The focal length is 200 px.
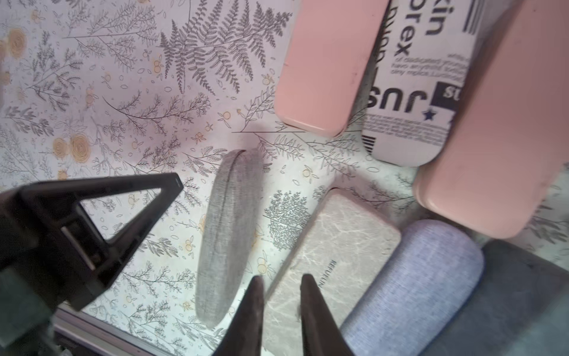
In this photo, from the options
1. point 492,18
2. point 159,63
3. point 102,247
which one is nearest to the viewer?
point 102,247

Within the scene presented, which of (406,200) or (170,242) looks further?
(170,242)

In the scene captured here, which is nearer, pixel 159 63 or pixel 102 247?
pixel 102 247

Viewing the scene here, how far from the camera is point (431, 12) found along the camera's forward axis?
15.5 centimetres

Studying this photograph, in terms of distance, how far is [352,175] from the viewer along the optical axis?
0.205 m

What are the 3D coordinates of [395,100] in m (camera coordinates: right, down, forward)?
(0.093, -0.058, 0.162)

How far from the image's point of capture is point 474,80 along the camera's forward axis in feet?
0.529

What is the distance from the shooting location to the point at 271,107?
0.703 feet

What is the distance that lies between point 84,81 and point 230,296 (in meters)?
0.302

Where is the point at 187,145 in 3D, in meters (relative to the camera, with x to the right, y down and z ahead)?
(-0.110, -0.033, 0.233)

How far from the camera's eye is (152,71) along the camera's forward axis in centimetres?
23.5

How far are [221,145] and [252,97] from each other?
0.200 ft

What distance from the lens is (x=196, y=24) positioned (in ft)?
0.734

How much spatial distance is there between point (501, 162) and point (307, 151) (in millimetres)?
155

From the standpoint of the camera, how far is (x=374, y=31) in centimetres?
16.4

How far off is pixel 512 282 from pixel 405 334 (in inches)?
3.35

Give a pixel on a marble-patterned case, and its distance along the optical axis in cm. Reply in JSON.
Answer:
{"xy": [332, 246], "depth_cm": 17.7}

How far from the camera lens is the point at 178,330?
0.824 ft
